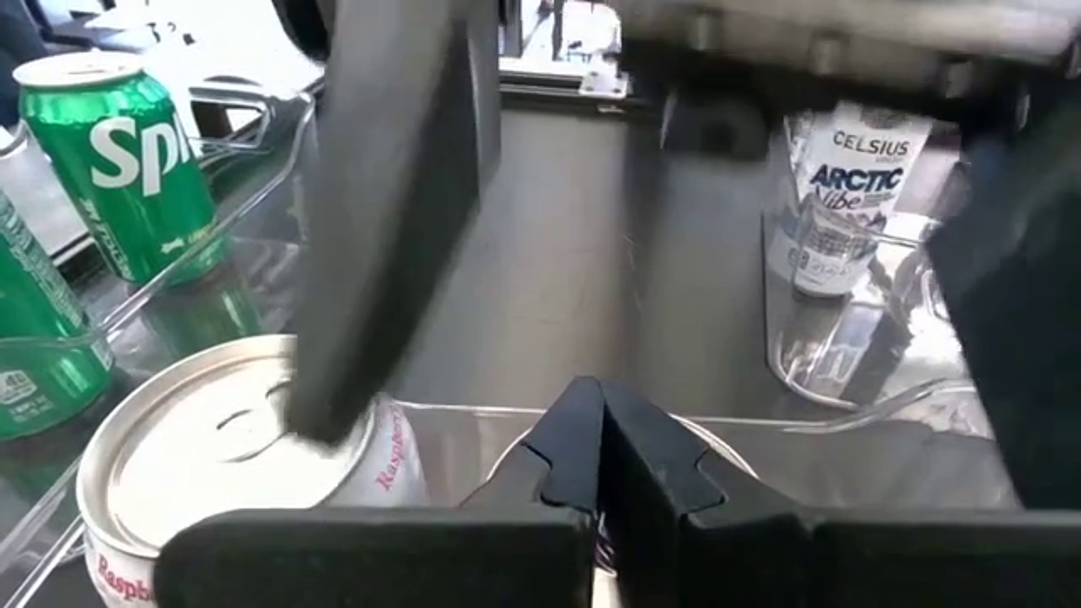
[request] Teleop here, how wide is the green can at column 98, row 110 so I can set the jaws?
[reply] 2.6 inches
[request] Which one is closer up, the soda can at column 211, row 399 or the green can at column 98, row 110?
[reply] the soda can
